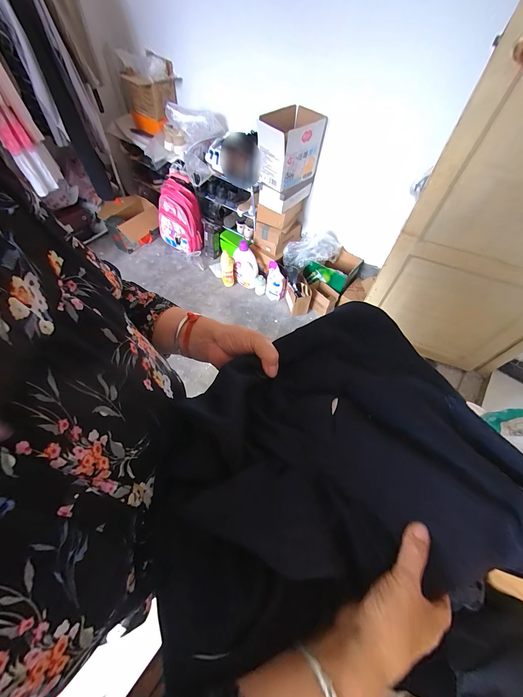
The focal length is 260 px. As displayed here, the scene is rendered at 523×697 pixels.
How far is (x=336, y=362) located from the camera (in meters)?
0.32

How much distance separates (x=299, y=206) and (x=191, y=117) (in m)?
0.80

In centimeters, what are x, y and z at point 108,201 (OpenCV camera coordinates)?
(-109.3, -105.6, 189.1)

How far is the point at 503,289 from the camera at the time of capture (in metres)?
1.19

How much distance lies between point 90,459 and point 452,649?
53.0 cm

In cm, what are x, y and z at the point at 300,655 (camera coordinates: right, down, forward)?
(3.0, 23.8, 20.5)

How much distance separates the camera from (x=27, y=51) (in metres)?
1.25

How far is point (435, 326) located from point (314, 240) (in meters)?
0.89

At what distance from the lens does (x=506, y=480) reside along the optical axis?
0.26 m

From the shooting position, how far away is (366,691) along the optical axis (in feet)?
0.62

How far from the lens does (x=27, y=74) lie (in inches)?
50.65

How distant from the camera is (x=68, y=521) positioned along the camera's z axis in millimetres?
175

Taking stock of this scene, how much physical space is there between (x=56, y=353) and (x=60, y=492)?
93mm

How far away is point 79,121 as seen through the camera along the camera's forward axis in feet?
5.03

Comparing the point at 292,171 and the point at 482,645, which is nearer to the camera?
the point at 482,645

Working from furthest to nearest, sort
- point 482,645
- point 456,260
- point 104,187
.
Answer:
1. point 104,187
2. point 456,260
3. point 482,645

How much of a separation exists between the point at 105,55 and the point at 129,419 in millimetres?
2470

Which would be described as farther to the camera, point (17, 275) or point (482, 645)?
point (482, 645)

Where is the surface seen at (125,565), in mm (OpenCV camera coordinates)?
(-108, 173, 210)

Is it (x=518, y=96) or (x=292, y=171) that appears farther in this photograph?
(x=292, y=171)

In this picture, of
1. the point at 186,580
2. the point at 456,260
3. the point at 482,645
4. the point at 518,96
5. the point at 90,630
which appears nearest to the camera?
the point at 90,630

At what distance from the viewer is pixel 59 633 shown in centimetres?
16.0

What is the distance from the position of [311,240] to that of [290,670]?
6.050 feet
